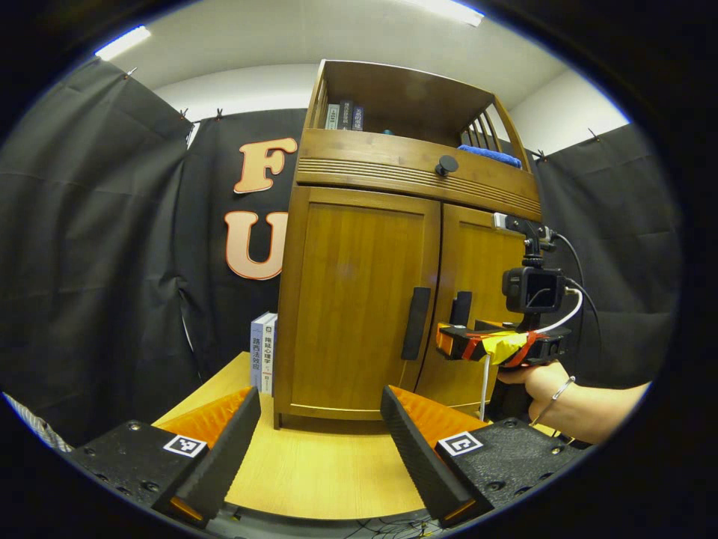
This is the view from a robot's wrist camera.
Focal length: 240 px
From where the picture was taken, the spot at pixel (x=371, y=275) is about 41.4 centimetres away.
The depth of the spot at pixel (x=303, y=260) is 39.6 centimetres.
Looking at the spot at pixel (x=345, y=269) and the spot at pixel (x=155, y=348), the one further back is the spot at pixel (x=155, y=348).
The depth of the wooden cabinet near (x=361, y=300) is 41.3 centimetres.
